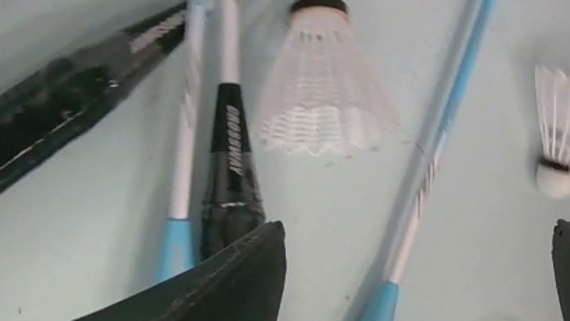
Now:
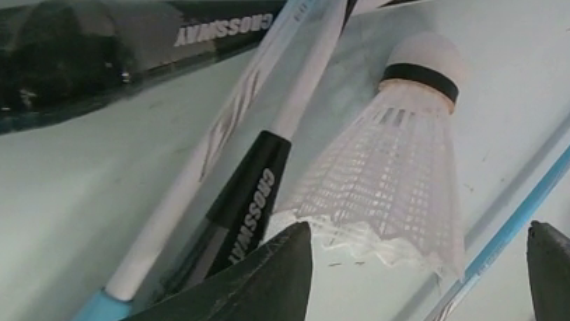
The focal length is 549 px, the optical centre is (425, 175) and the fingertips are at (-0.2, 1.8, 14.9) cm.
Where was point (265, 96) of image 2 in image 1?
[207, 62]
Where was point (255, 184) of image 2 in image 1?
[225, 117]
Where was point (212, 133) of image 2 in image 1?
[184, 97]
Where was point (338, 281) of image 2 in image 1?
[338, 176]
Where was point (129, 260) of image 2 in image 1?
[175, 193]
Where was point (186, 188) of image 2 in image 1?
[186, 136]
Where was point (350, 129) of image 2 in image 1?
[282, 60]
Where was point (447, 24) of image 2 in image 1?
out of view
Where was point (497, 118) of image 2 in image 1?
[407, 10]
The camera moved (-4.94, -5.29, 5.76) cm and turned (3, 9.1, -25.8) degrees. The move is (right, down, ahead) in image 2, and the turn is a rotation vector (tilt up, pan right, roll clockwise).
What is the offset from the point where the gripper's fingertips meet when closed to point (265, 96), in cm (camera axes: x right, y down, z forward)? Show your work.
Match in image 1: (207, 62)
Lens distortion: small
With the camera's turn undone = (207, 62) rotated by (-3, -9.1, 25.8) degrees = (177, -24)
Disparity in y = -24 - 96 = -120 px
Pixels from centre = -24 - 175 = -199 px
Depth = (focal length * move down - pixels from centre * move ahead) / disparity = (549 * (-5.29) - (-199) * 5.76) / (-120) = (-2904.21 - (-1146.24)) / (-120) = -1757.97 / (-120) = 14.6 cm
Right of the camera = (x - centre x) * depth / focal length = (265 - 425) * 14.6 / 549 = -4.3 cm
Down from the camera = (y - centre y) * depth / focal length = (96 - 175) * 14.6 / 549 = -2.1 cm
From the fingertips = (right, down, depth) - fingertips = (-4.3, -2.1, 14.6) - (-0.2, 1.8, 14.9) = (-4.1, -3.9, -0.3) cm
Between the fingers? no
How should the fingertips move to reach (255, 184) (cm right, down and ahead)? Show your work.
Match in image 1: (225, 117)
Lens distortion: small
With the camera's turn undone = (225, 117) rotated by (-3, -9.1, 25.8) degrees = (168, 36)
Disparity in y = 36 - 184 = -148 px
Pixels from centre = 36 - 175 = -139 px
Depth = (focal length * move down - pixels from centre * move ahead) / disparity = (549 * (-5.29) - (-139) * 5.76) / (-148) = (-2904.21 - (-800.64)) / (-148) = -2103.57 / (-148) = 14.2 cm
Right of the camera = (x - centre x) * depth / focal length = (255 - 425) * 14.2 / 549 = -4.4 cm
Down from the camera = (y - centre y) * depth / focal length = (184 - 175) * 14.2 / 549 = 0.2 cm
From the fingertips = (right, down, depth) - fingertips = (-4.4, 0.2, 14.2) - (-0.2, 1.8, 14.9) = (-4.2, -1.6, -0.7) cm
Between the fingers? maybe
